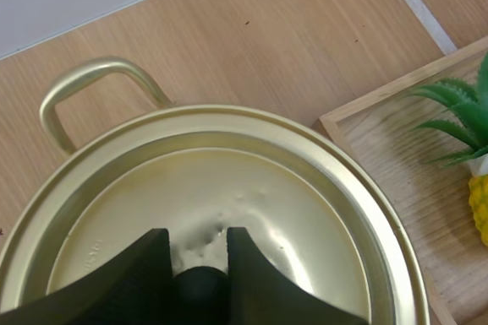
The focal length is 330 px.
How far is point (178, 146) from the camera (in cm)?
15.2
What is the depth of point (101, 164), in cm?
14.6
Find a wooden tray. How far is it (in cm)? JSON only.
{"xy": [372, 126], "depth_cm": 22.5}
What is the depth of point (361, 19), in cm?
25.3
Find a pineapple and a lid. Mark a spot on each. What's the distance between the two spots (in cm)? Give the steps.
Pineapple: at (472, 102), depth ≈ 17.7 cm
Lid: at (195, 171), depth ≈ 15.1 cm
Difference in the image plane ≈ 15.1 cm
Depth difference = 17.7 - 15.1 = 2.6 cm
Straight-line distance = sqrt(difference in the image plane^2 + depth difference^2) = sqrt(15.1^2 + 2.6^2) = 15.3 cm
